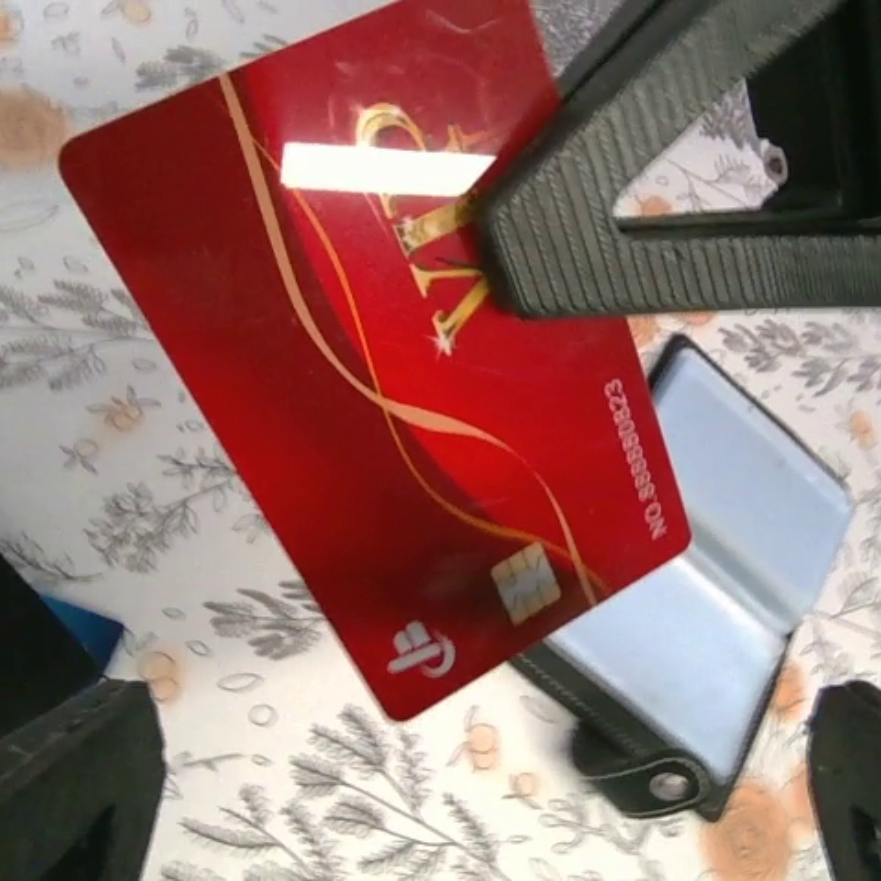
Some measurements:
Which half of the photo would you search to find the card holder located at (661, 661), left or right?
right

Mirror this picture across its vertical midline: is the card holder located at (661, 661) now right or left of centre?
left

